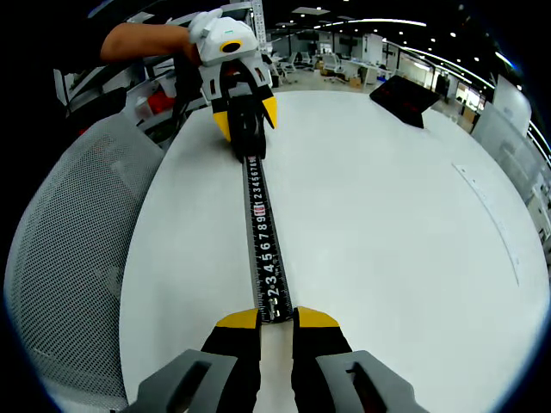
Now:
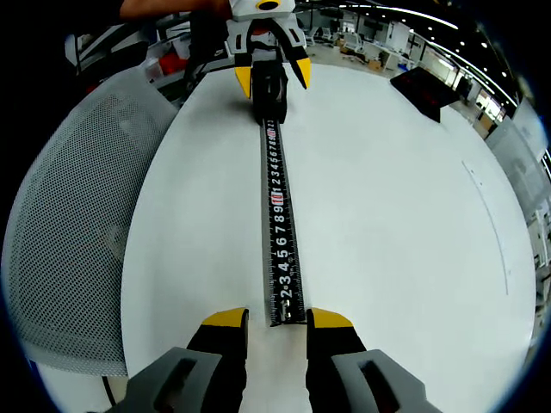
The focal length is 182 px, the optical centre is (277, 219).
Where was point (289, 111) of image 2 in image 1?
[268, 145]
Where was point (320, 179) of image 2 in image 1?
[305, 208]
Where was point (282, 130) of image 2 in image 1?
[264, 164]
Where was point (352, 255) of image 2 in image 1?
[344, 283]
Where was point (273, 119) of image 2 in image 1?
[254, 155]
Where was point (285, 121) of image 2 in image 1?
[266, 156]
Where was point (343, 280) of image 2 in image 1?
[337, 309]
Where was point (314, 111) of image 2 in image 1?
[295, 139]
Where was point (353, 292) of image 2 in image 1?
[349, 320]
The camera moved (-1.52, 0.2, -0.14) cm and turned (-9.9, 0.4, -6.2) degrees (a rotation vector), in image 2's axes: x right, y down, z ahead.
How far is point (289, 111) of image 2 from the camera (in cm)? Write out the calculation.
Match in image 1: (268, 145)
Lens distortion: too large to triangulate
Depth by eye: about 24.3 cm
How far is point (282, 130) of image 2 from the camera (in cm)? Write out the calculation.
Match in image 1: (264, 164)
Lens distortion: too large to triangulate
Depth by eye: about 22.0 cm
